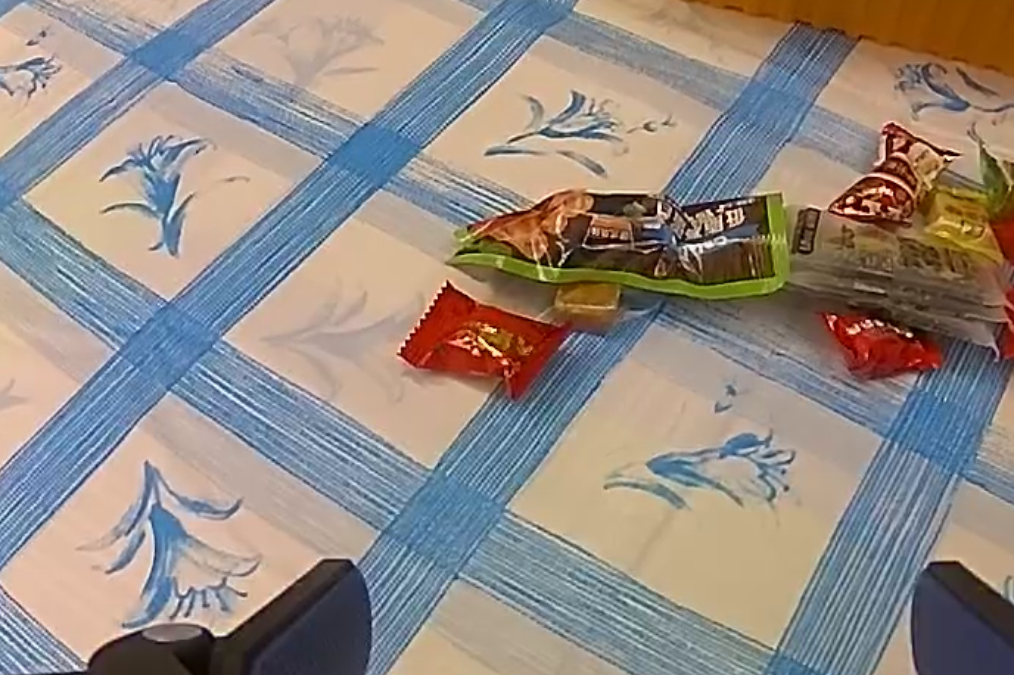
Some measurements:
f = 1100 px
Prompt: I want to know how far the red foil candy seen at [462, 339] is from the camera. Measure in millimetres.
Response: 345mm.

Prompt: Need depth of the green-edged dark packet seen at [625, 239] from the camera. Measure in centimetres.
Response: 36.0cm.

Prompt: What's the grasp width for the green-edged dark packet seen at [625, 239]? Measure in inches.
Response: 1.2in.

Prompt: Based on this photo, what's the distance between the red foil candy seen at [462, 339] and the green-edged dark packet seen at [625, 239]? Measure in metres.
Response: 0.063m.

